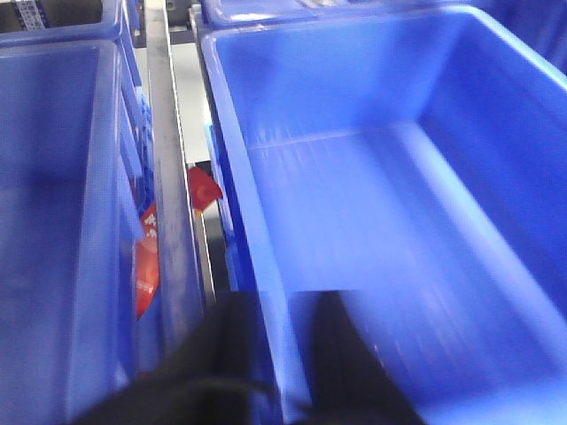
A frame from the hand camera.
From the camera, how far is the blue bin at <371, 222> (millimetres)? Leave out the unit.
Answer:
484
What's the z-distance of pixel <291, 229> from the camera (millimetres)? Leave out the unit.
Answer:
487
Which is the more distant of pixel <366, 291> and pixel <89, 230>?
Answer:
pixel <366, 291>
